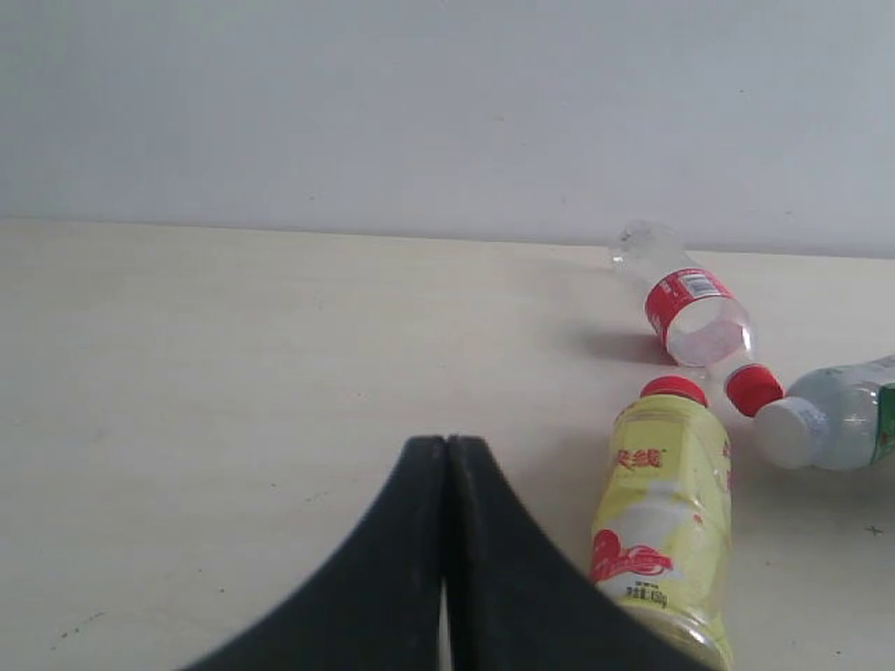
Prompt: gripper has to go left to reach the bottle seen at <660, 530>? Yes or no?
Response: no

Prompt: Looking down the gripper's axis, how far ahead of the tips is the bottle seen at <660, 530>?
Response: approx. 0.148 meters

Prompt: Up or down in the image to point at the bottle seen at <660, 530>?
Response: down

